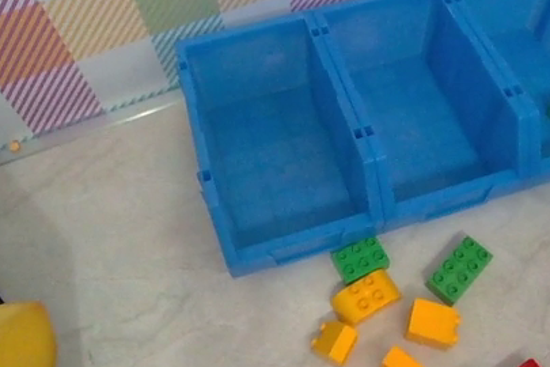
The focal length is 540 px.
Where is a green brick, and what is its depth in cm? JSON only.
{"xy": [359, 258], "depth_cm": 52.2}
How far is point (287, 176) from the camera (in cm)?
59.6
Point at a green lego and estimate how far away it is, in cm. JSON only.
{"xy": [459, 269], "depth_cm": 51.1}
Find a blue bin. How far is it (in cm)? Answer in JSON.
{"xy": [287, 166], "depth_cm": 60.3}
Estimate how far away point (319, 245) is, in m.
0.514
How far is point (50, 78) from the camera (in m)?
0.607
